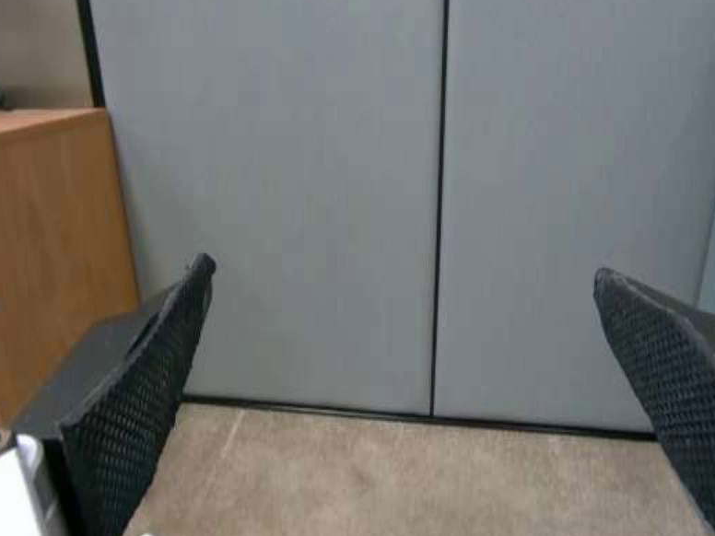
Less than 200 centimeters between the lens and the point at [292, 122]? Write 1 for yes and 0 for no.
1
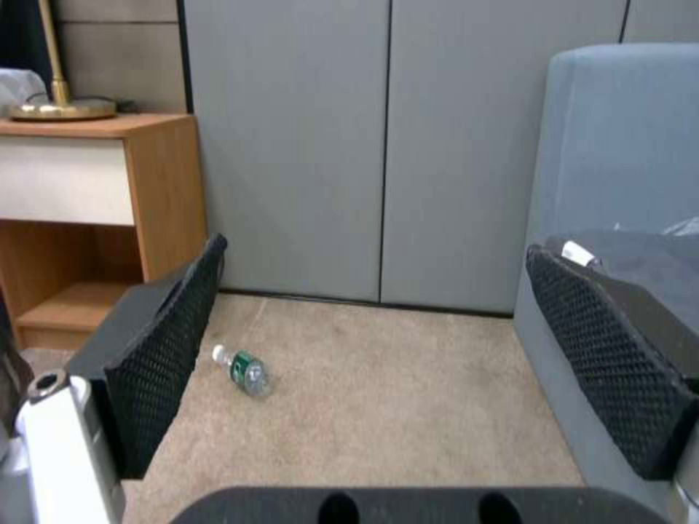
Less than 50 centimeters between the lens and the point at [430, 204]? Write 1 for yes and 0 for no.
0
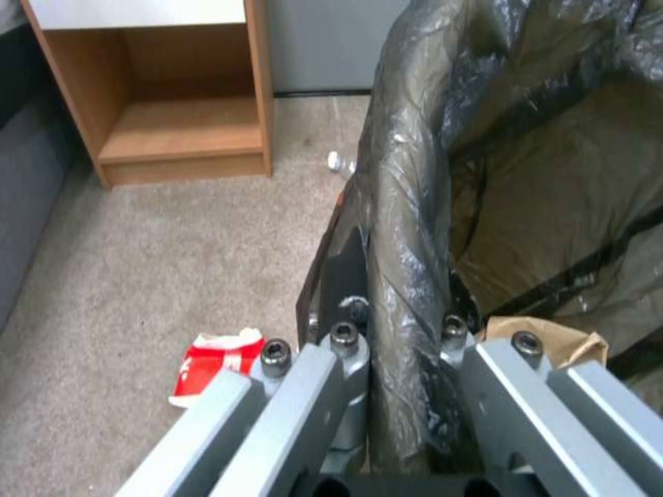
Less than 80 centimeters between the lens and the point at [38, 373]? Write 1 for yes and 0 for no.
1
